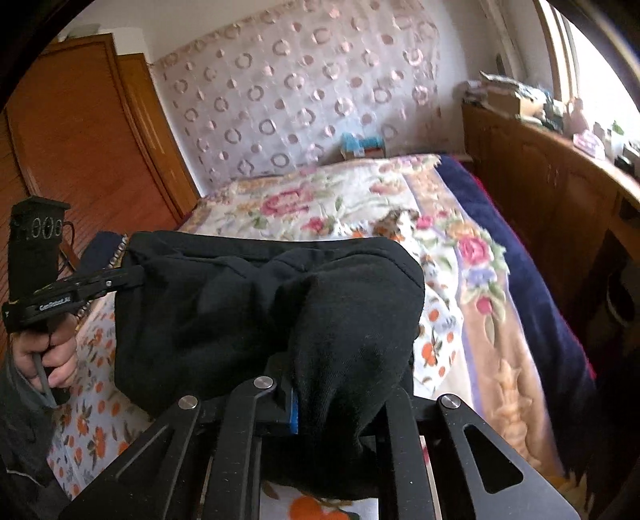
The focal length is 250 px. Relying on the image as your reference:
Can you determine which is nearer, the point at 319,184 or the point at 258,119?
the point at 319,184

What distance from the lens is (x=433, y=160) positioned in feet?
3.736

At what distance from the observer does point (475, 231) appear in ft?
2.236

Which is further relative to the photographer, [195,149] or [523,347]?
[195,149]

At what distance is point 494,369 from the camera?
389mm

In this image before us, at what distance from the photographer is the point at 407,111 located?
152.4 cm

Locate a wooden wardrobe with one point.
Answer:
(80, 140)

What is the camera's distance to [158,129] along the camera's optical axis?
4.907 ft

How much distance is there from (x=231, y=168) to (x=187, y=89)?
2.874 ft

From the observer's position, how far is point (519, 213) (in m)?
1.073

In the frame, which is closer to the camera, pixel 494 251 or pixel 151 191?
pixel 494 251

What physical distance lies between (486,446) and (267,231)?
3.280 feet

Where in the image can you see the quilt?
(320, 200)

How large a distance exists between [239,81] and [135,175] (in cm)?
114.3

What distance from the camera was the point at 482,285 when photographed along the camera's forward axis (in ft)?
1.796

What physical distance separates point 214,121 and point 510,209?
7.446ft

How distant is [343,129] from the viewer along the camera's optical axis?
1697 mm

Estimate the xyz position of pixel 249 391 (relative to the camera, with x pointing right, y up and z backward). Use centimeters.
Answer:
(-2.3, -3.9, -7.4)

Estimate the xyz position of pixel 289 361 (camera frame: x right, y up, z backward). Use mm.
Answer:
(-11, -32, -86)
